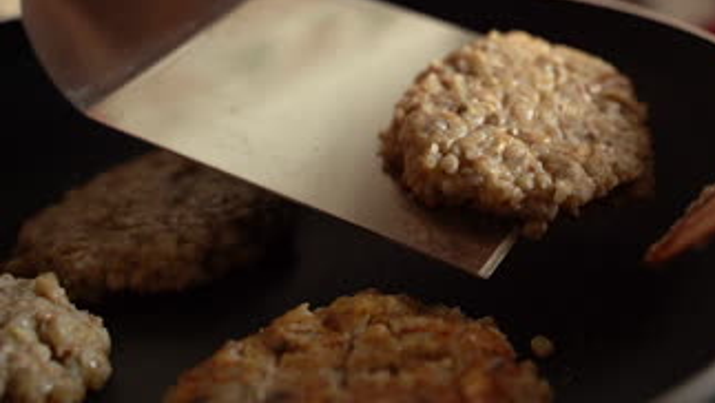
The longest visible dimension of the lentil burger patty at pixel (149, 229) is 2.9 inches.
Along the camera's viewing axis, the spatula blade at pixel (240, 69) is 16.9 inches out.
